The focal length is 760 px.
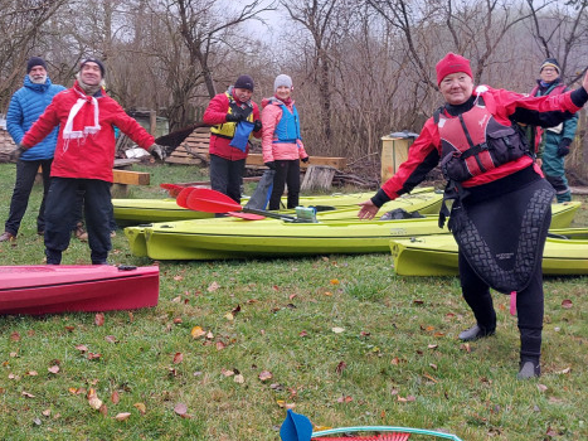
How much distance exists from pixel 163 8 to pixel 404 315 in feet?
52.1

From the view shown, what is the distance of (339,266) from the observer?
669 cm

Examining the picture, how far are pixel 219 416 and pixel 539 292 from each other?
6.06 feet

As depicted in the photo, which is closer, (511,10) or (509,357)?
(509,357)

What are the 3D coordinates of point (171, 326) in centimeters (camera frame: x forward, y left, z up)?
(491, 79, -68)

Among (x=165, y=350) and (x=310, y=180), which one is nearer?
(x=165, y=350)

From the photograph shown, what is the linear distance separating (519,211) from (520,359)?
2.90 ft

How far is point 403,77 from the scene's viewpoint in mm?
14671

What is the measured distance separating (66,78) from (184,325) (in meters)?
17.5

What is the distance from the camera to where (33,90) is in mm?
7524

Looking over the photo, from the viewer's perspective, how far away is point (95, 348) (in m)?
4.44

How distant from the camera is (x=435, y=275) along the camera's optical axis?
20.8 ft

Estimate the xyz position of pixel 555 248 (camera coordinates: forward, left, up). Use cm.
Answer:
(637, -217, -23)

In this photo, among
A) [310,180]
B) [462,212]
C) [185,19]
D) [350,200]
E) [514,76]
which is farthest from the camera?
[185,19]

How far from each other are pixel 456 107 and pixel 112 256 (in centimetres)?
405

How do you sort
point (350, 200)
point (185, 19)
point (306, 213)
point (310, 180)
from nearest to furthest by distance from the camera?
1. point (306, 213)
2. point (350, 200)
3. point (310, 180)
4. point (185, 19)

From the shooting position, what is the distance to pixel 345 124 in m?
14.7

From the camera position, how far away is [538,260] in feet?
13.3

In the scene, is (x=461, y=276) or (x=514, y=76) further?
(x=514, y=76)

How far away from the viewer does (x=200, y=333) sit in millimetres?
4732

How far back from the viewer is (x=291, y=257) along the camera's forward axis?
706 centimetres

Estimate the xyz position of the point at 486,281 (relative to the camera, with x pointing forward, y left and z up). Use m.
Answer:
(4.10, -1.03, -0.32)

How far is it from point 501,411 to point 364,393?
0.68m
